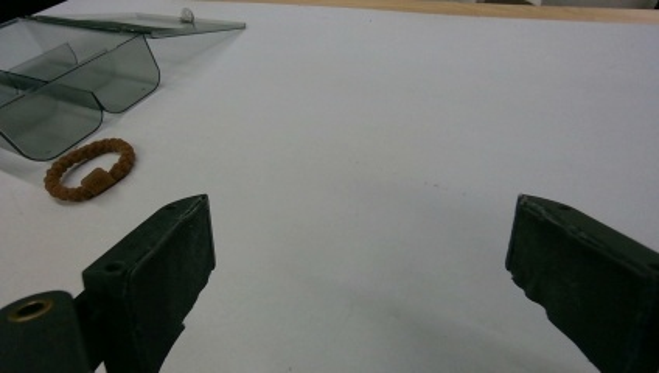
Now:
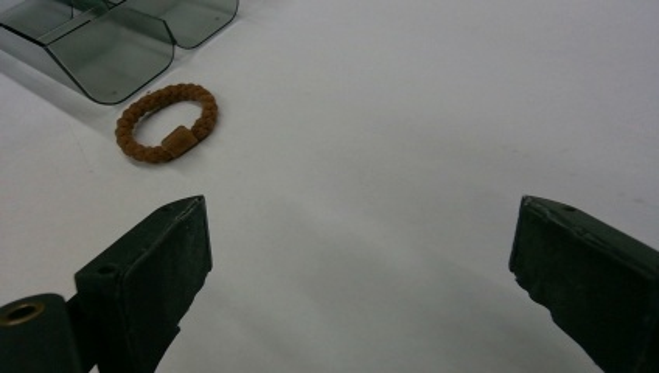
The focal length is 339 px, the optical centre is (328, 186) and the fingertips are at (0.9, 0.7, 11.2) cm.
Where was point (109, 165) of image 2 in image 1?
[37, 207]
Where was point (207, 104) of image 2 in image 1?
[125, 152]
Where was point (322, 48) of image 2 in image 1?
[226, 104]
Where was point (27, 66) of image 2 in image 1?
out of view
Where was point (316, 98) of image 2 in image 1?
[216, 141]
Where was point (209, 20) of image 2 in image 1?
[136, 91]
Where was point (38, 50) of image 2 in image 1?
out of view
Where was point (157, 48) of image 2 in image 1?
[88, 115]
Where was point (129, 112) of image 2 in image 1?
[58, 163]
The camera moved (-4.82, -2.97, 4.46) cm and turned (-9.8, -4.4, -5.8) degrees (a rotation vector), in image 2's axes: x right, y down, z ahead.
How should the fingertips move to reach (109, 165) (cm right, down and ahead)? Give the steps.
In image 1: (37, 207)
Lens distortion: small
With the camera's turn undone = (37, 207) rotated by (9.8, 4.4, 5.8) degrees = (79, 122)
Shift in y = 122 - 165 = -43 px
Pixels from centre = 122 - 186 = -64 px
Depth = (focal length * move down - pixels from centre * move ahead) / shift = (339 * (-2.97) - (-64) * 4.46) / (-43) = (-1006.83 - (-285.44)) / (-43) = -721.39 / (-43) = 16.8 cm
Right of the camera = (x - centre x) * depth / focal length = (109 - 328) * 16.8 / 339 = -10.9 cm
Down from the camera = (y - centre y) * depth / focal length = (165 - 186) * 16.8 / 339 = -1.0 cm
From the fingertips = (right, down, depth) - fingertips = (-10.9, -1.0, 16.8) - (0.9, 0.7, 11.2) = (-11.8, -1.7, 5.6) cm
If I closed now, would that point be between the fingertips? no
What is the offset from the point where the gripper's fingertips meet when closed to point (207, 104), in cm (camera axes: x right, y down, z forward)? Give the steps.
In image 1: (125, 152)
Lens distortion: small
With the camera's turn undone = (125, 152) rotated by (9.8, 4.4, 5.8) degrees = (160, 75)
Shift in x = 160 - 207 = -47 px
Pixels from centre = 160 - 328 = -168 px
Depth = (focal length * move right - pixels from centre * move ahead) / shift = (339 * (-4.82) - (-168) * 4.46) / (-47) = (-1633.98 - (-749.28)) / (-47) = -884.7 / (-47) = 18.8 cm
Right of the camera = (x - centre x) * depth / focal length = (207 - 328) * 18.8 / 339 = -6.7 cm
Down from the camera = (y - centre y) * depth / focal length = (104 - 186) * 18.8 / 339 = -4.5 cm
From the fingertips = (right, down, depth) - fingertips = (-6.7, -4.5, 18.8) - (0.9, 0.7, 11.2) = (-7.6, -5.2, 7.6) cm
If I closed now, would that point be between the fingertips? no
